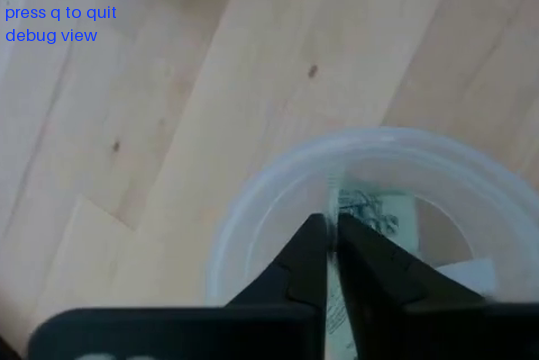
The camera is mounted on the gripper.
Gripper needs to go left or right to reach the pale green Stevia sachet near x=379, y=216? Right
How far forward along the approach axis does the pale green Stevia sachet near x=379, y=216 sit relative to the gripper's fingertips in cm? 3.5 centimetres
